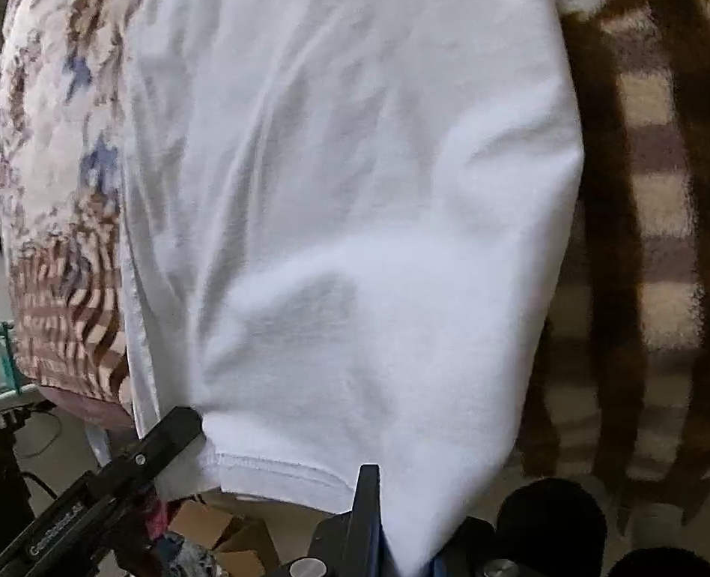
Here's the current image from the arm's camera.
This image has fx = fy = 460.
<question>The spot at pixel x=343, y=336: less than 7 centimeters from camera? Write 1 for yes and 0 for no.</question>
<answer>0</answer>
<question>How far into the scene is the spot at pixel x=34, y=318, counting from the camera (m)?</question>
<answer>Approx. 0.558 meters</answer>
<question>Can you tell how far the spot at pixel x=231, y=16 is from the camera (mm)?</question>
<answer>Approx. 199 millimeters</answer>
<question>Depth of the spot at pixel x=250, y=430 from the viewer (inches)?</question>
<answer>Approx. 7.9 inches</answer>
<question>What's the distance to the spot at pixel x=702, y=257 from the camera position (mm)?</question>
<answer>Approx. 100 millimeters</answer>
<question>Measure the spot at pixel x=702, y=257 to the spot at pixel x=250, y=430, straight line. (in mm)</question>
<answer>Approx. 188 millimeters</answer>
